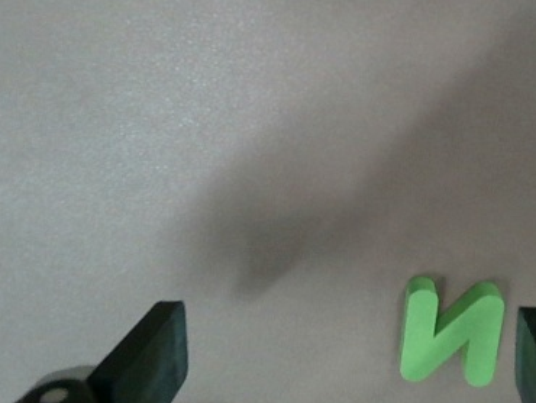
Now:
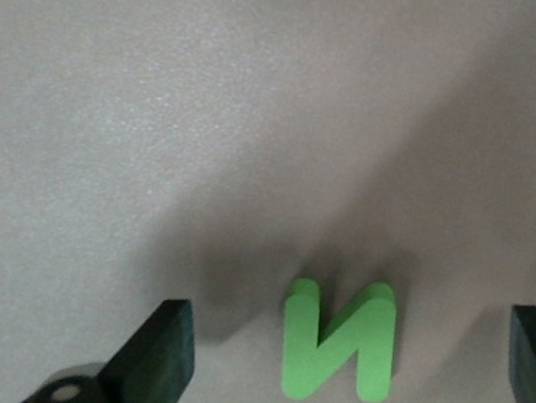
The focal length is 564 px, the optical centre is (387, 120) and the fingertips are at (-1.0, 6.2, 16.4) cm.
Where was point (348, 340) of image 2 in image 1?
[461, 331]
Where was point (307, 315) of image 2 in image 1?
[427, 309]
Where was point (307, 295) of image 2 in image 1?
[428, 291]
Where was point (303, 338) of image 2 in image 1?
[421, 328]
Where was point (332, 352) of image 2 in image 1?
[446, 341]
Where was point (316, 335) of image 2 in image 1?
[433, 326]
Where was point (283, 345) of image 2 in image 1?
[403, 334]
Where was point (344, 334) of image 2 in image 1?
[458, 325]
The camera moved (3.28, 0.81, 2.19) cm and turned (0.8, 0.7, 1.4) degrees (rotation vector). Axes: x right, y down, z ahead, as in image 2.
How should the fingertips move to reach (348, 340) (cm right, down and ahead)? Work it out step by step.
Match in image 1: (461, 331)
Lens distortion: small
Corrected for the turn = (461, 331) rotated by (-0.8, -0.7, -1.4) degrees = (460, 338)
Shift in x = 460 − 348 = 112 px
Pixels from centre = 460 − 387 = 73 px
Depth = (focal length × move right − pixels from centre × move ahead) / shift = (564 × 3.28 − 73 × 2.19) / 112 = (1849.92 − 159.87) / 112 = 1690.05 / 112 = 15.1 cm
Right of the camera = (x − centre x) × depth / focal length = (348 − 387) × 15.1 / 564 = -1.0 cm
Down from the camera = (y − centre y) × depth / focal length = (340 − 120) × 15.1 / 564 = 5.9 cm
From the fingertips = (right, down, depth) − fingertips = (-1.0, 5.9, 15.1) − (-1.0, 6.2, 16.4) = (0.0, -0.3, -1.3) cm
Would closing now pinch that exact spot? yes
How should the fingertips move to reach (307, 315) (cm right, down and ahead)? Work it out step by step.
Match in image 1: (427, 309)
Lens distortion: small
Corrected for the turn = (427, 309) rotated by (-0.8, -0.7, -1.4) degrees = (425, 317)
Shift in x = 425 − 307 = 118 px
Pixels from centre = 425 − 387 = 38 px
Depth = (focal length × move right − pixels from centre × move ahead) / shift = (564 × 3.28 − 38 × 2.19) / 118 = (1849.92 − 83.22) / 118 = 1766.7 / 118 = 15.0 cm
Right of the camera = (x − centre x) × depth / focal length = (307 − 387) × 15.0 / 564 = -2.1 cm
Down from the camera = (y − centre y) × depth / focal length = (315 − 120) × 15.0 / 564 = 5.2 cm
From the fingertips = (right, down, depth) − fingertips = (-2.1, 5.2, 15.0) − (-1.0, 6.2, 16.4) = (-1.1, -1.0, -1.4) cm
Would closing now pinch that exact spot? maybe
